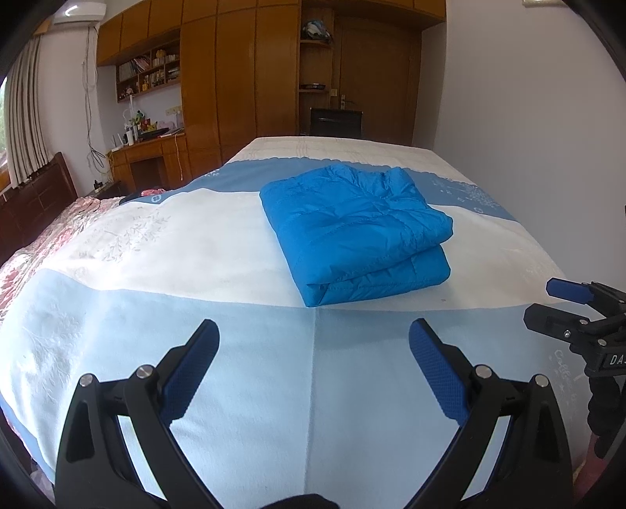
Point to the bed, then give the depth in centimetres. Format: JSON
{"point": [164, 243], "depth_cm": 39}

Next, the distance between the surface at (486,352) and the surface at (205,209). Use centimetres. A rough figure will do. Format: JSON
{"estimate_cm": 56}

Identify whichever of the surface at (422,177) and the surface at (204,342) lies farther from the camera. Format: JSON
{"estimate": "surface at (422,177)"}

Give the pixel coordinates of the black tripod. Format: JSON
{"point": null}

